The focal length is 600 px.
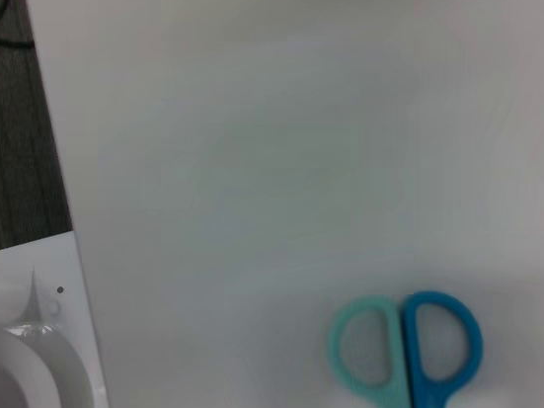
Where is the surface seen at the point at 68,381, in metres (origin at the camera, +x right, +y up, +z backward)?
(-0.221, -0.194, -0.662)

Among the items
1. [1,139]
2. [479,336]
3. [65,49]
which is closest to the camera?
[479,336]

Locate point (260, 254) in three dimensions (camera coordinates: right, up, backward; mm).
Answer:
(-4, -18, -219)

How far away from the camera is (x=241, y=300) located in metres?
0.216

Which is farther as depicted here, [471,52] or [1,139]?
[1,139]

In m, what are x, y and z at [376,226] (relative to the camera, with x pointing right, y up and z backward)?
(0.038, -0.008, -0.217)

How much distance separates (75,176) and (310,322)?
10.6 cm

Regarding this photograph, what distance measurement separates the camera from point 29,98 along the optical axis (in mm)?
1210

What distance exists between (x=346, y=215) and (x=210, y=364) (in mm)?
72

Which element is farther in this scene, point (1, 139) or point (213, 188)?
point (1, 139)

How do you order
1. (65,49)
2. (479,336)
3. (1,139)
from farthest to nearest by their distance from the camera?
(1,139) > (65,49) > (479,336)

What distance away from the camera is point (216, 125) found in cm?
23.0

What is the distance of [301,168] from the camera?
8.81 inches

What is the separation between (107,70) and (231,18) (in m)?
0.053

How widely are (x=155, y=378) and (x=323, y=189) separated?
3.58 inches

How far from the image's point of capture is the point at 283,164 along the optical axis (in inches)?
8.84

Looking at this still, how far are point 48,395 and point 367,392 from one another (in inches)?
20.06

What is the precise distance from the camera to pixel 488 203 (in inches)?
8.44

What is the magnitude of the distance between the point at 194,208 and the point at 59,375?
51.1 cm

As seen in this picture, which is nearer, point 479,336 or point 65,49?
point 479,336

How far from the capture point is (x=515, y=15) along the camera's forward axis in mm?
228

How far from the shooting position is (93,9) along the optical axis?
0.245 metres

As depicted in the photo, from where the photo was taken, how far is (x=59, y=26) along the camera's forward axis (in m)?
0.245
